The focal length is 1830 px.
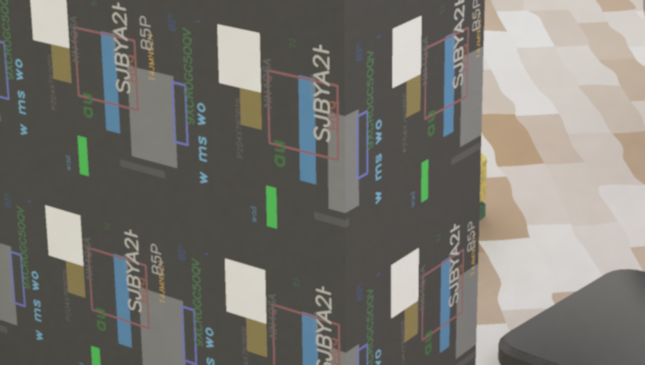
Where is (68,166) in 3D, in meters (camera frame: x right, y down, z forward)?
(-0.063, -0.004, 0.452)

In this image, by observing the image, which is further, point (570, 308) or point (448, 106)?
point (570, 308)

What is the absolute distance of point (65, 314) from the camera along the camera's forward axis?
47.0 centimetres

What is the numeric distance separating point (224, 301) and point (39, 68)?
0.241ft

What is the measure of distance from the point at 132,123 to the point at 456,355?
0.335 feet

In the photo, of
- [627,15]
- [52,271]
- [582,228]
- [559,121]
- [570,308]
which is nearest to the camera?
[52,271]

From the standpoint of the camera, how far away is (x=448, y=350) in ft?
1.505

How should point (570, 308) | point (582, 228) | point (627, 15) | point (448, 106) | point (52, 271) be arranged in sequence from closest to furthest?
1. point (448, 106)
2. point (52, 271)
3. point (570, 308)
4. point (582, 228)
5. point (627, 15)

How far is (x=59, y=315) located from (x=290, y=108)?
10.4 centimetres

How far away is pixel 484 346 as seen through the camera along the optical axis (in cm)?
55.4

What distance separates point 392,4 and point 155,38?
57 millimetres

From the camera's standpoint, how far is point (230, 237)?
427 mm

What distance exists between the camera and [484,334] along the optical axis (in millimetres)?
562

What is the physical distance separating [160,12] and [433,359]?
0.111 meters

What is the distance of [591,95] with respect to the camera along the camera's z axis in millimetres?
764

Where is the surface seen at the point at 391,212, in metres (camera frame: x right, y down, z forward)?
(0.016, 0.007, 0.421)

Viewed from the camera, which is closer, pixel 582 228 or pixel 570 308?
pixel 570 308

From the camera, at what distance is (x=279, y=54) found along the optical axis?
1.316ft

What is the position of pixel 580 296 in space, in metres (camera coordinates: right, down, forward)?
(0.080, 0.035, 0.567)

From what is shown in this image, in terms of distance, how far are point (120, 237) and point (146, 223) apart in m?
0.010

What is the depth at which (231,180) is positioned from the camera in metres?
0.421

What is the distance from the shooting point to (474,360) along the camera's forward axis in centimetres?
47.2
